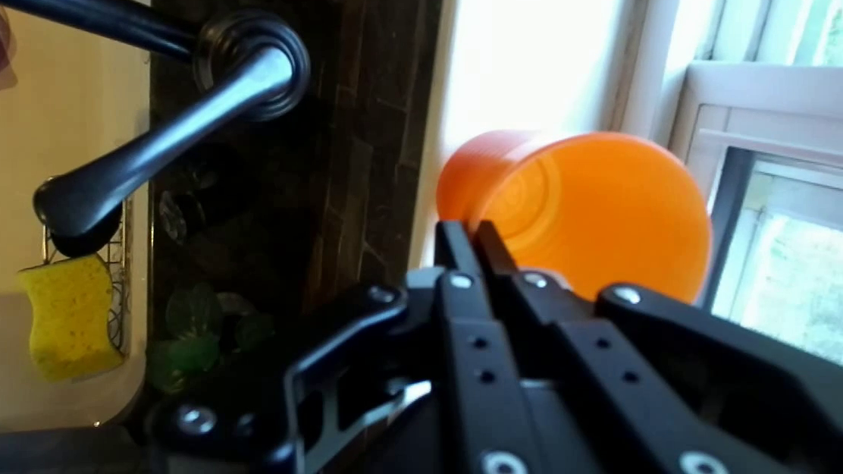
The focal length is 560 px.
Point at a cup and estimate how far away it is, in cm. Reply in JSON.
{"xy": [609, 208], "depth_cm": 20.0}
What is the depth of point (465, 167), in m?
0.188
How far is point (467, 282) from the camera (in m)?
0.128
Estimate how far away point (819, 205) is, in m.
0.250
